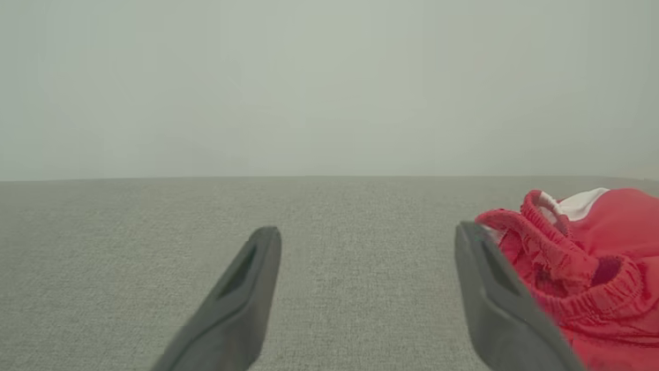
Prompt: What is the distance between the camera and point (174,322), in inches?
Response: 11.2 inches.

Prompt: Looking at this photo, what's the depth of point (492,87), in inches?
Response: 23.8 inches.

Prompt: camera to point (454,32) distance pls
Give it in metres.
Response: 0.586 metres.

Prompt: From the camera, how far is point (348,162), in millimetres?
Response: 675 millimetres.

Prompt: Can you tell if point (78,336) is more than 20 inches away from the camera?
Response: No.

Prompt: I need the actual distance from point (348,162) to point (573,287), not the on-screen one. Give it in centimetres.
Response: 46.1 centimetres.

